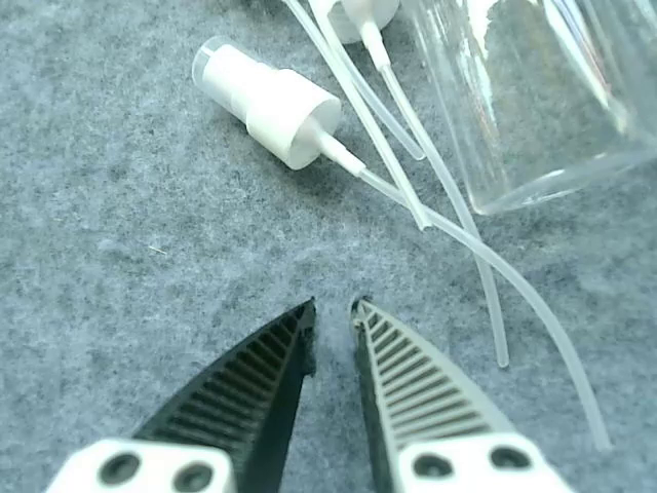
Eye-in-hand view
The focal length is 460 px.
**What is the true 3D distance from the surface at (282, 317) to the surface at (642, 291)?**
I'd say 9.5 centimetres.

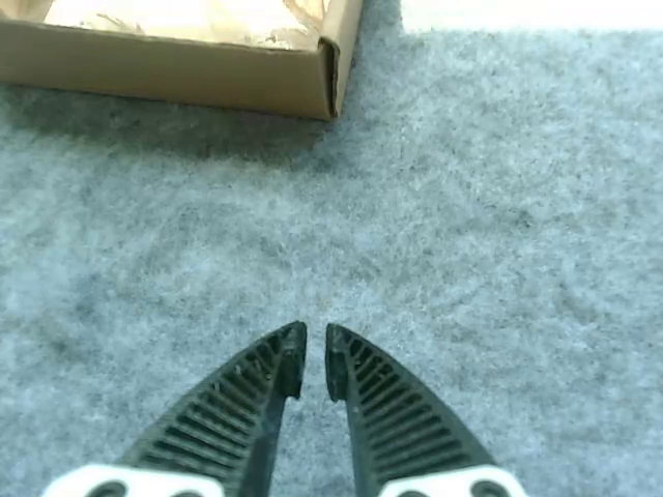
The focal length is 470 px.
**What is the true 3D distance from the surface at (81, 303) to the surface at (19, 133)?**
I'd say 8.0 centimetres.

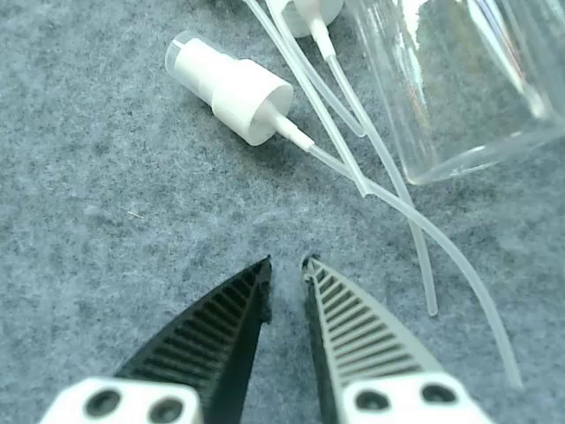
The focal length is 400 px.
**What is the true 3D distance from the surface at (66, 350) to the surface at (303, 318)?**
I'd say 9.1 centimetres.

